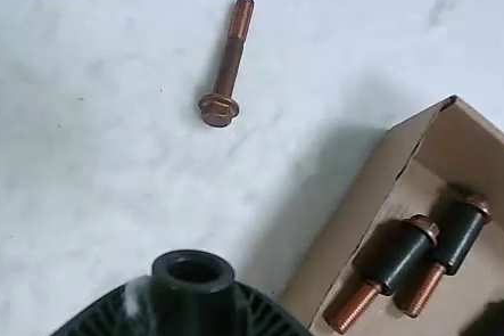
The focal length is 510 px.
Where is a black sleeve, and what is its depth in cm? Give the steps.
Position in the image: (189, 332)
Opposite edges: (154, 333), (233, 333)
Size in the image = 233 − 154 = 79 px
True size ≈ 1.9 cm
Depth = focal length × true size ÷ size in the image = 510 × 1.9 ÷ 79 = 12.3 cm
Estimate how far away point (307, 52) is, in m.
0.289
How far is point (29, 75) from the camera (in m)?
0.247
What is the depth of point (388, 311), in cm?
26.4
